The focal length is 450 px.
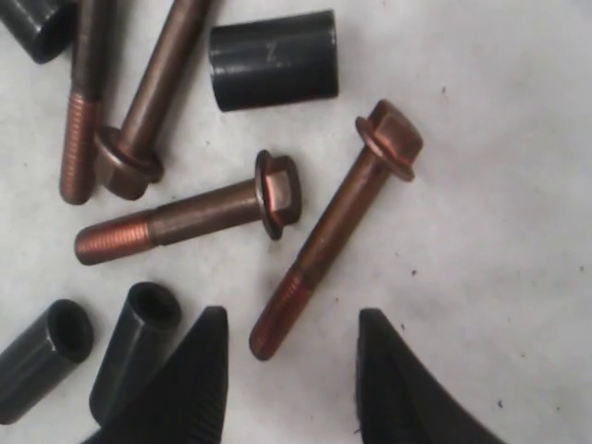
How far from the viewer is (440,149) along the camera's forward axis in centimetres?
12.0

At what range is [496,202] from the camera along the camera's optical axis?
12.4cm

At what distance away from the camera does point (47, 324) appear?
5.85 inches

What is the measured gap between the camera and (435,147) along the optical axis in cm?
12.0

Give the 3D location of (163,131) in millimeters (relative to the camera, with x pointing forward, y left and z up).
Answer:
(133, 40, 20)

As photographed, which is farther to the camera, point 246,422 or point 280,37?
point 246,422

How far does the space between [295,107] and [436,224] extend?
0.165 feet

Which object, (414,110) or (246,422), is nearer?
(414,110)

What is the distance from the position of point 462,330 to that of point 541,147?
0.058 m

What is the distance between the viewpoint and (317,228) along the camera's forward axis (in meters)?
0.125

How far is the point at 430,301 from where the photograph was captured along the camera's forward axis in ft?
0.446

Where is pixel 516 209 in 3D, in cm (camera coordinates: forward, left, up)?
(12.4, -5.7, -0.2)

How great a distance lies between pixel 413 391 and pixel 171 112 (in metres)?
0.095

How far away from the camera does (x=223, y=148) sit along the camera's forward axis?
0.131 m

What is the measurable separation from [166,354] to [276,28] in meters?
0.105

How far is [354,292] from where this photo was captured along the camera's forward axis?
0.453 feet

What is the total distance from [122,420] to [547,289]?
0.113 meters

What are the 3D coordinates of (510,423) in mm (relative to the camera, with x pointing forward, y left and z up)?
(148, -66, -71)

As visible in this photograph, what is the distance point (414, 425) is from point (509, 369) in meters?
0.079

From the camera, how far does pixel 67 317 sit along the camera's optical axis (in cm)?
15.5
